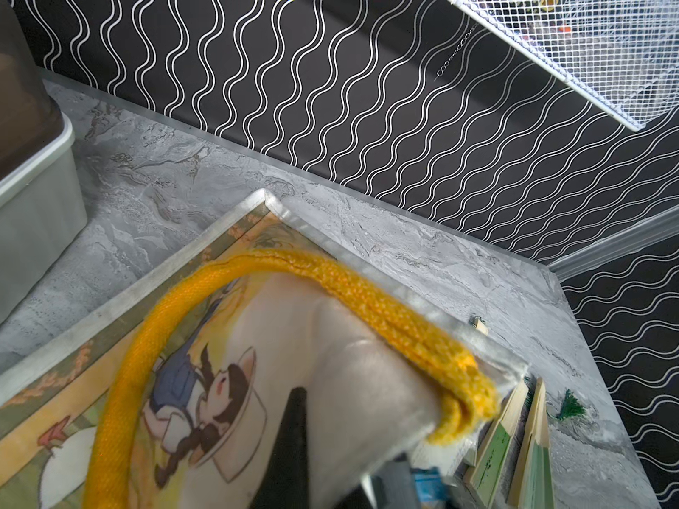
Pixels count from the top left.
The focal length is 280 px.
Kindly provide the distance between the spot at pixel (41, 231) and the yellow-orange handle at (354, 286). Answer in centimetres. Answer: 28.7cm
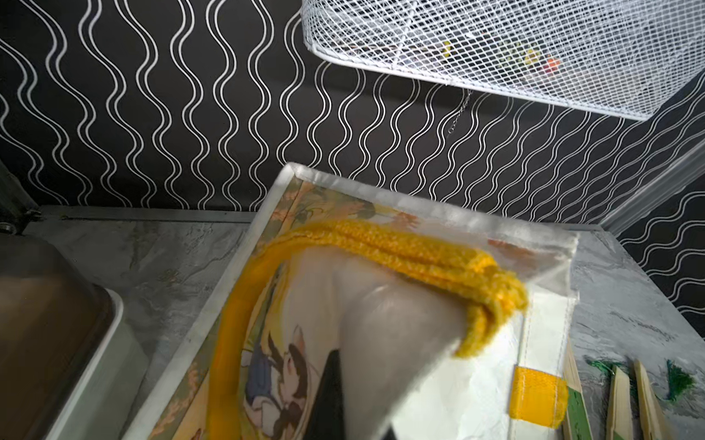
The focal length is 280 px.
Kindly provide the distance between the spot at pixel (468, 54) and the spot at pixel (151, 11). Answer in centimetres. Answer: 31.2cm
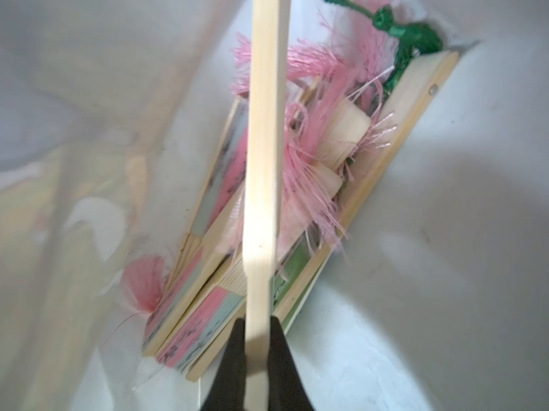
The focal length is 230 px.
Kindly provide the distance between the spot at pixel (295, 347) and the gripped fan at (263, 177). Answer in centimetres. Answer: 16.1cm
